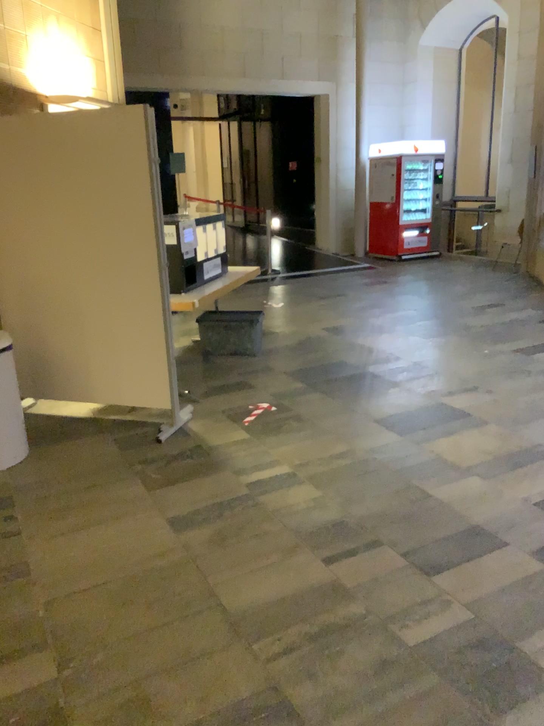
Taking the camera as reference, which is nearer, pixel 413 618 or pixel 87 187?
pixel 413 618

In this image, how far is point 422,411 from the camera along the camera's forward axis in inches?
157

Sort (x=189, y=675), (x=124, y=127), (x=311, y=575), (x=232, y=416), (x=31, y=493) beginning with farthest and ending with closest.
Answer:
(x=232, y=416), (x=124, y=127), (x=31, y=493), (x=311, y=575), (x=189, y=675)

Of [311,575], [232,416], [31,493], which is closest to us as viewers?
[311,575]

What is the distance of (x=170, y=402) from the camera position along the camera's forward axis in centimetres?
390

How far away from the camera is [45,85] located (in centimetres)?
467

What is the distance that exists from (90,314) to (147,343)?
1.40ft

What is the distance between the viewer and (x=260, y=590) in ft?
7.64

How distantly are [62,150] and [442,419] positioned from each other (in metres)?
2.85

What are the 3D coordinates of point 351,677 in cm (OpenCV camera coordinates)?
(25, 101, 189)

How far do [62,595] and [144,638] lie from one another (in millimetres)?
435

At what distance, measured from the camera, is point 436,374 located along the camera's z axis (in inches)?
185

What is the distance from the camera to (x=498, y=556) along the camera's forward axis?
96.9 inches

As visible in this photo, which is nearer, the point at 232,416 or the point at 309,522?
the point at 309,522

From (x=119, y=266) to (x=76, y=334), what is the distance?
22.9 inches

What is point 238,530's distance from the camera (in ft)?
8.98

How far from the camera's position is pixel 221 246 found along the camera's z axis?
4.91 m

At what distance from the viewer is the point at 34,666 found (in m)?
2.00

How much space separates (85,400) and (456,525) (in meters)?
2.52

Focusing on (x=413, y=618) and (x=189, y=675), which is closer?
(x=189, y=675)

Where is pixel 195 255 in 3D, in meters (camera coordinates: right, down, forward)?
(-0.59, -0.78, 4.73)

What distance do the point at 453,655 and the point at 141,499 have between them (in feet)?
5.42

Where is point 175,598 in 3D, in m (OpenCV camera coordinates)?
(-0.36, 0.92, 2.30)
